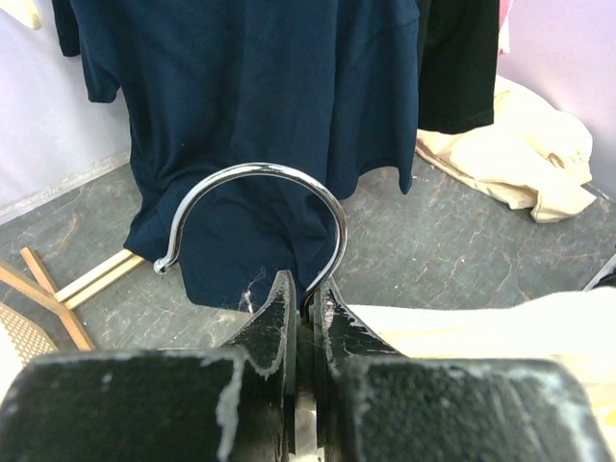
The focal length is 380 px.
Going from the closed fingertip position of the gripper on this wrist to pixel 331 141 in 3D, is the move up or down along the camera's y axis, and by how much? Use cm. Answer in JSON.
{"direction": "up", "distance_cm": 12.1}

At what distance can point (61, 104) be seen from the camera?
590mm

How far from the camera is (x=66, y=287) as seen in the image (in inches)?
20.81

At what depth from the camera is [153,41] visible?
0.442 meters

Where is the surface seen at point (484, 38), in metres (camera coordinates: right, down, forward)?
(0.180, -0.202, 0.391)

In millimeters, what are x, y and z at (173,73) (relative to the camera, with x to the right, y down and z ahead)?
(-172, -192, 456)

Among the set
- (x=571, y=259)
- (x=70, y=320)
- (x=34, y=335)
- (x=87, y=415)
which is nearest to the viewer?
(x=87, y=415)

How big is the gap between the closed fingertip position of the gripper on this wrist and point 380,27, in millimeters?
278

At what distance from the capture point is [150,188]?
62.0 cm

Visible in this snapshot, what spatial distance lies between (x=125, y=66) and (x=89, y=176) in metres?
0.299

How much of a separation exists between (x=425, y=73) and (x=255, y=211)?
312 millimetres

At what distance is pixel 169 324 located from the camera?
0.547m

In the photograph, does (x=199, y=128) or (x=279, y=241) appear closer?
(x=199, y=128)

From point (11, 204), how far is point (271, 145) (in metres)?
0.506

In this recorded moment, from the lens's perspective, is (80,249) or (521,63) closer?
(80,249)

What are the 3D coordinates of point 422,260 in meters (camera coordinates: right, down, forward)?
(0.175, 0.049, 0.608)

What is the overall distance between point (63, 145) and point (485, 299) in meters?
0.739

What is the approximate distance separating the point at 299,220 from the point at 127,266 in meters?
0.284

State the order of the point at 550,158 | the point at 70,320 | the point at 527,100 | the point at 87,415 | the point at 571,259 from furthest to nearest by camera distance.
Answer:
the point at 527,100, the point at 550,158, the point at 571,259, the point at 70,320, the point at 87,415

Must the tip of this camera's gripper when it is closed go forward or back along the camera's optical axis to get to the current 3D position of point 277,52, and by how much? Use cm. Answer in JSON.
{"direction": "forward", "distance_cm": 23.2}

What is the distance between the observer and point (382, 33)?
13.18 inches

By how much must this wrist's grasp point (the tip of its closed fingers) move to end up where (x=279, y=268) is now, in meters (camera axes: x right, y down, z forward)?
(-0.051, 0.039, 0.434)

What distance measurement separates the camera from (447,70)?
1.415 ft

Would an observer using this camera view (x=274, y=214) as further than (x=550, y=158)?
No

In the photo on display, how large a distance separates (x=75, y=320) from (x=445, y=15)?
61.6cm

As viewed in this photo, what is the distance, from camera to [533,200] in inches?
25.00

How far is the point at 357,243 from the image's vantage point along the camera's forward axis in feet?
2.052
